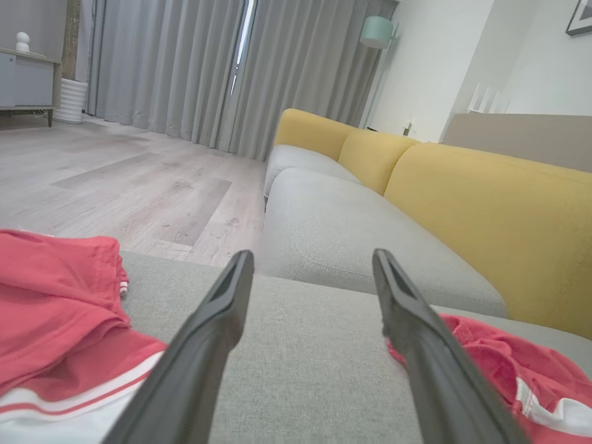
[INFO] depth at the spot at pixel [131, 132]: 3034 mm
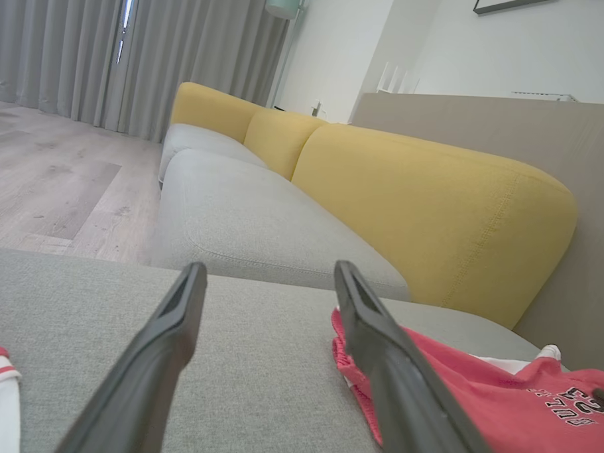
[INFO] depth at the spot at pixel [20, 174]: 1351 mm
